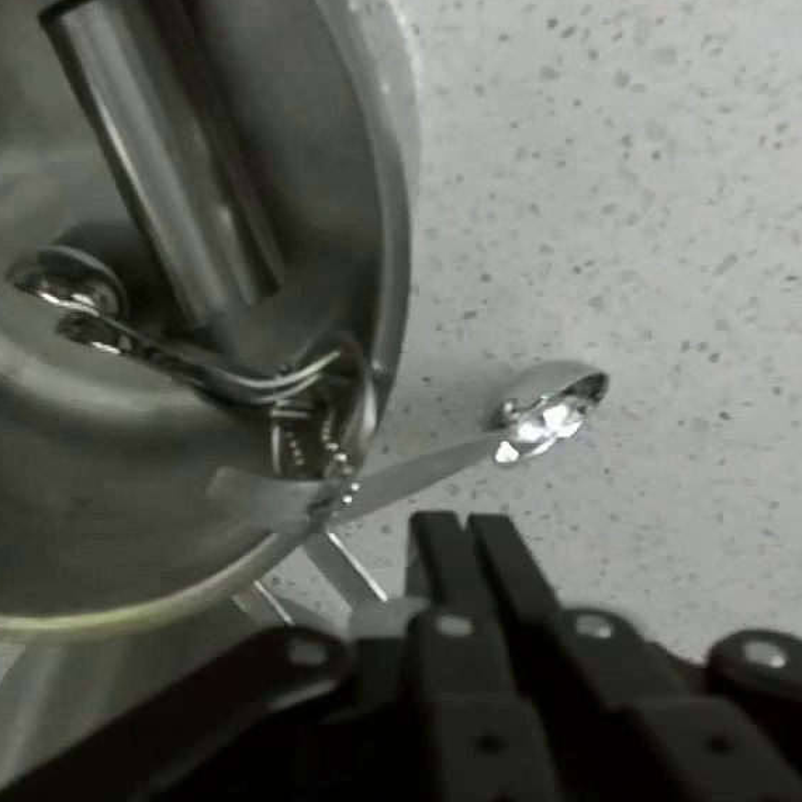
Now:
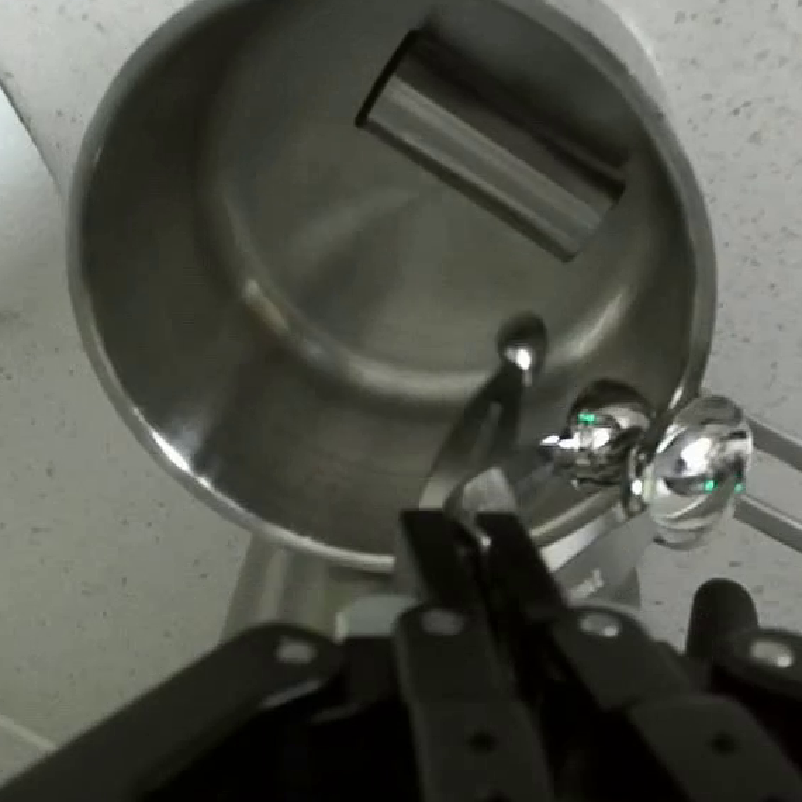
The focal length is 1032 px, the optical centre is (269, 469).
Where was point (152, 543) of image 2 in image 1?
out of view
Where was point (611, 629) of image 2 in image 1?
on the gripper
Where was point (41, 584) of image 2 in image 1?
out of view
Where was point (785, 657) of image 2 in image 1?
on the gripper
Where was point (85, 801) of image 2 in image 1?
on the gripper
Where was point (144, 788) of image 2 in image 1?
on the gripper
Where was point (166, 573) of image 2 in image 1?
out of view
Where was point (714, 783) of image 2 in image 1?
on the gripper
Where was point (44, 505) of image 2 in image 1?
out of view
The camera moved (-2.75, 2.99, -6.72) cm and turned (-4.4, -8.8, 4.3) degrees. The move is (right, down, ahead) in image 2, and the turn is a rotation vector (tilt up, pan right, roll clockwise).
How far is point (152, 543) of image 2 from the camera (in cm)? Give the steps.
Match in image 1: out of view, so can't triangulate
Estimated depth ≈ 48.5 cm
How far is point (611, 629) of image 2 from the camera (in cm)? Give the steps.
Match in image 1: it moves with the camera, so can't triangulate
Estimated depth ≈ 12.6 cm
